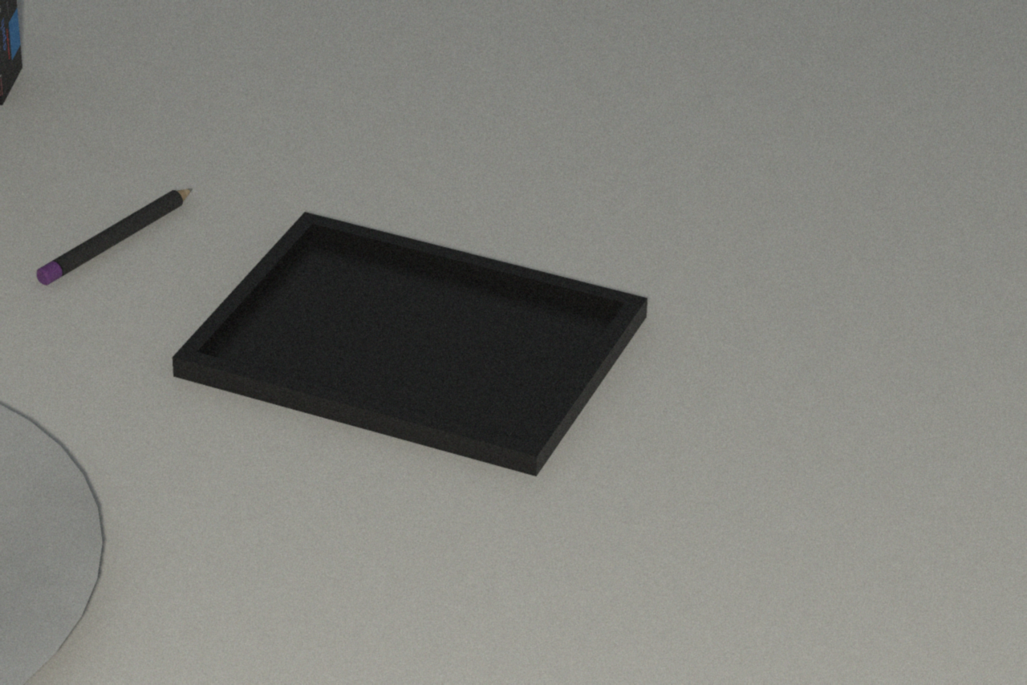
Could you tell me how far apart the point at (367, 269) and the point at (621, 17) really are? 0.27 m
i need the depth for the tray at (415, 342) 1.25 m
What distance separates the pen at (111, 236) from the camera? 1.31 m
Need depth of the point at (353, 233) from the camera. 1.31 m
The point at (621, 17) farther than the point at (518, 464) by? 0.32 m
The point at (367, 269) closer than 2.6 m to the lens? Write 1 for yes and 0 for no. 1
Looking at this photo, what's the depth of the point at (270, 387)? 1.21 m
